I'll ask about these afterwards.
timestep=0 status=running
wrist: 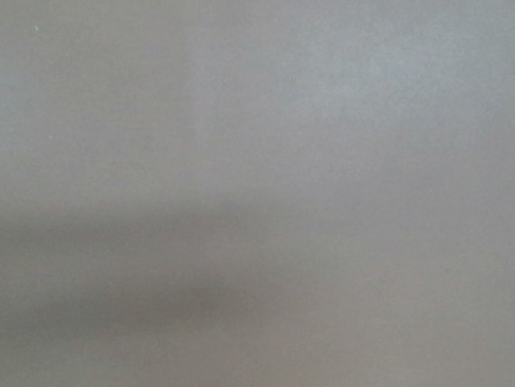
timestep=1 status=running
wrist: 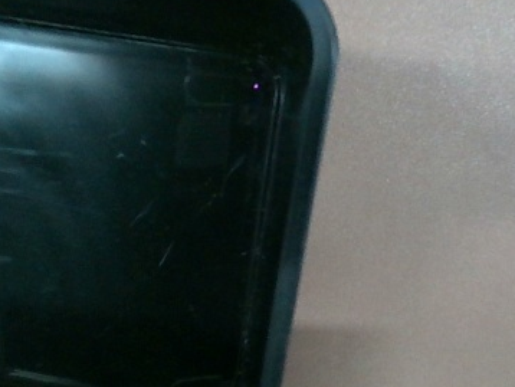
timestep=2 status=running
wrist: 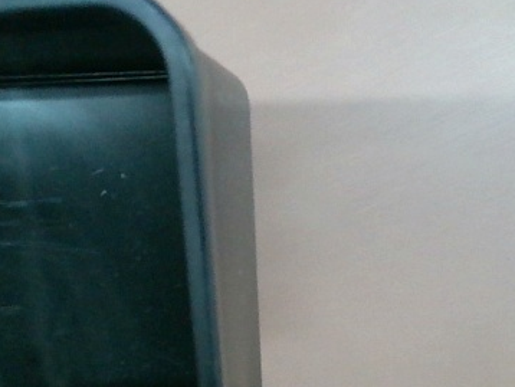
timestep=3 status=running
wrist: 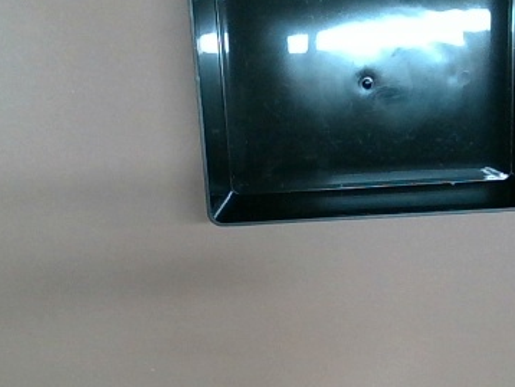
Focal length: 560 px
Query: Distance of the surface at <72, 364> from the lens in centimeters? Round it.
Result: About 66 centimeters.
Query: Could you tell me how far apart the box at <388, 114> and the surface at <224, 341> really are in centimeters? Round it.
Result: Somewhere around 32 centimeters.
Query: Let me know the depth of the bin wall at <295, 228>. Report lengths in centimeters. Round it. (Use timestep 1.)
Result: The camera is 9 centimeters from the bin wall at <295, 228>.
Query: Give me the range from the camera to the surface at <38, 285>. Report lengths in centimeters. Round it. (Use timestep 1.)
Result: About 18 centimeters from the camera.
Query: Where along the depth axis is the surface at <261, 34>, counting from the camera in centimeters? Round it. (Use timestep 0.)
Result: 59 centimeters or so.
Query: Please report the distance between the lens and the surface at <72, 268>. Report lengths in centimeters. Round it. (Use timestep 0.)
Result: About 64 centimeters.
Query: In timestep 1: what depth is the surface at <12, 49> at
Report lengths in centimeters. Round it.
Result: Estimated at 16 centimeters.
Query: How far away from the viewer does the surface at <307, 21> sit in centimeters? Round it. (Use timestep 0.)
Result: That's 59 centimeters.
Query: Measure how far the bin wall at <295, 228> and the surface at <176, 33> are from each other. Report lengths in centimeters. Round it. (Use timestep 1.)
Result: ~9 centimeters
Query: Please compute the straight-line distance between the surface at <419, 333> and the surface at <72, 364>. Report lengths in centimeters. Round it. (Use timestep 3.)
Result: Roughly 41 centimeters.
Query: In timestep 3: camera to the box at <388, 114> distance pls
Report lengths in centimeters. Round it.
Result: I'd say 59 centimeters.
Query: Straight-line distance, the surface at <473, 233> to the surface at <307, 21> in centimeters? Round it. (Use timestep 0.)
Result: approx 29 centimeters
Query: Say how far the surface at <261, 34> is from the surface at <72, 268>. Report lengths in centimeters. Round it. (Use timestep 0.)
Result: I'd say 33 centimeters.
